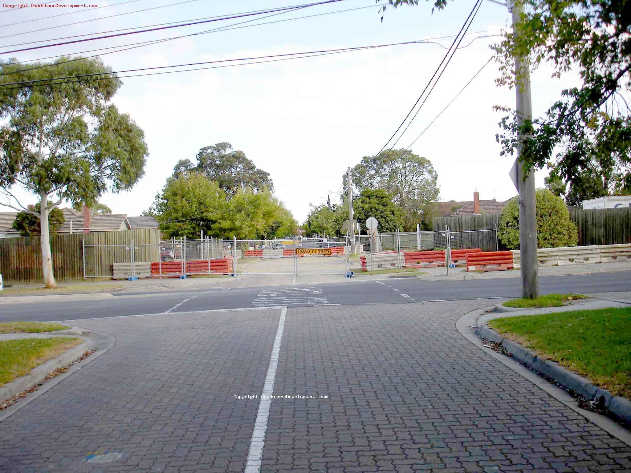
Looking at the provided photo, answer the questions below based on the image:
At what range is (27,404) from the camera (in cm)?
643

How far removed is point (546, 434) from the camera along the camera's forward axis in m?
4.79

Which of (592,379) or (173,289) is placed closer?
(592,379)

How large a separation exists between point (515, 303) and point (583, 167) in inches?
202

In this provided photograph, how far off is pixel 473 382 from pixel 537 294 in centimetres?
622

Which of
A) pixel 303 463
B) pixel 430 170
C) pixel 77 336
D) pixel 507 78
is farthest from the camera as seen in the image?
pixel 430 170

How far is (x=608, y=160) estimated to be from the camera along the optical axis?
7.00 metres

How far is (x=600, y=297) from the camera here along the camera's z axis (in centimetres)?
1223

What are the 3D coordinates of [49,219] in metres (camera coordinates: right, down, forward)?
(-18.15, -1.14, 35.69)

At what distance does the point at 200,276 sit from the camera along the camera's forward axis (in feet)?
96.2

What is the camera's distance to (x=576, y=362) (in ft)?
21.4

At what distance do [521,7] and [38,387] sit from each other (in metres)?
10.3

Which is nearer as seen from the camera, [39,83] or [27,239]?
[39,83]

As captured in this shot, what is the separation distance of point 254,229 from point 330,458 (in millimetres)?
47404

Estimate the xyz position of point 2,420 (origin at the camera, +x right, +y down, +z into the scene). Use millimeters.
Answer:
(-3466, 2043, 5801)

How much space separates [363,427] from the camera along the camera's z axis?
510 centimetres

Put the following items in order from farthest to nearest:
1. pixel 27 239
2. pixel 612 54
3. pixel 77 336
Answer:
1. pixel 27 239
2. pixel 77 336
3. pixel 612 54

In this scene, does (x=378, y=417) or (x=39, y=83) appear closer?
(x=378, y=417)

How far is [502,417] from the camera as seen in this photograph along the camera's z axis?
529 cm

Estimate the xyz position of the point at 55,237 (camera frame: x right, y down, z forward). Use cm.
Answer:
(-1448, 6, 2920)

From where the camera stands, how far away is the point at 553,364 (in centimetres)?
678

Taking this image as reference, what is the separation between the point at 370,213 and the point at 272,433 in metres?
52.6

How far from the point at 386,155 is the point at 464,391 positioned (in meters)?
58.6
